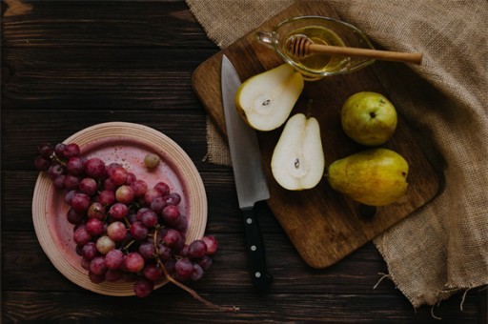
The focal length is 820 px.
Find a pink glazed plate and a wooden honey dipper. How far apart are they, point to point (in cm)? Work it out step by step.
Pink glazed plate: pixel (132, 158), depth ≈ 109.9 cm
Wooden honey dipper: pixel (315, 49), depth ≈ 101.9 cm
Offset in the image plane ≈ 27.7 cm
Depth offset = 109.9 − 101.9 = 8.0 cm
Straight-line distance = √(offset in the image plane² + depth offset²) = √(27.7² + 8.0²) = 28.8 cm
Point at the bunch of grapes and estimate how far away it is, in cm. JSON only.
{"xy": [124, 223], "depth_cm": 103.8}
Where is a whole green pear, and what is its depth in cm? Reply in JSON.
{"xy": [370, 176], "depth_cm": 101.0}
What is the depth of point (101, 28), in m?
1.10
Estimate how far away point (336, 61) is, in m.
1.06
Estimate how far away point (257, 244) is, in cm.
107.7
